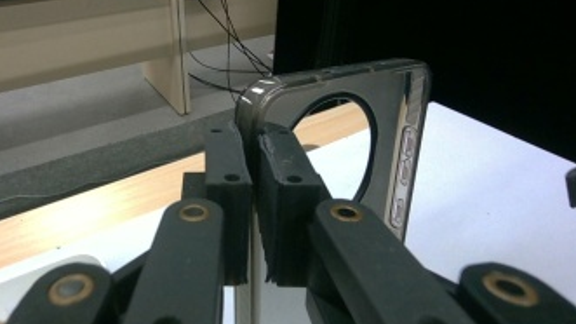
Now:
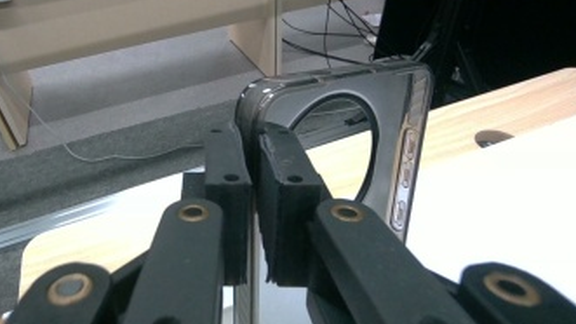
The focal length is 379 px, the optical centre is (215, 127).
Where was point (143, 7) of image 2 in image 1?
[47, 46]
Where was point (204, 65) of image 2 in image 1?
[118, 102]
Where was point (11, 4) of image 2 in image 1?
out of view
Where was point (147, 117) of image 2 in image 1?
[55, 155]
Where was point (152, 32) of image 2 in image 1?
[58, 70]
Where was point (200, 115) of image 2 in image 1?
[111, 151]
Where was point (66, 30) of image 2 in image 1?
out of view
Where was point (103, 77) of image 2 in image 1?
[12, 117]
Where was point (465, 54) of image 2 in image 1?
hidden
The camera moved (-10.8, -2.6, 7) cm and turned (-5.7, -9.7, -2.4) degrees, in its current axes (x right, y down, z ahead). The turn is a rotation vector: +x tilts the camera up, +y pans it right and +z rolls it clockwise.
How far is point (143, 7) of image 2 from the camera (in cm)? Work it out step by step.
Same point in image 1: (47, 46)
Lens distortion: small
Corrected for the turn = (47, 46) rotated by (5.7, 9.7, 2.4) degrees = (120, 6)
Disparity in x = 120 - 143 = -23 px
Pixels from centre = 120 - 215 = -95 px
Depth = (focal length × move right - pixels from centre × move ahead) / disparity = (379 × (-10.8) - (-95) × 7) / (-23) = (-4093.2 - (-665)) / (-23) = -3428.2 / (-23) = 149.1 cm
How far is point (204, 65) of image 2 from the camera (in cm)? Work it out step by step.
Same point in image 1: (118, 102)
Lens distortion: small
Corrected for the turn = (118, 102) rotated by (5.7, 9.7, 2.4) degrees = (185, 62)
Disparity in x = 185 - 204 = -19 px
Pixels from centre = 185 - 215 = -30 px
Depth = (focal length × move right - pixels from centre × move ahead) / disparity = (379 × (-10.8) - (-30) × 7) / (-19) = (-4093.2 - (-210)) / (-19) = -3883.2 / (-19) = 204.4 cm
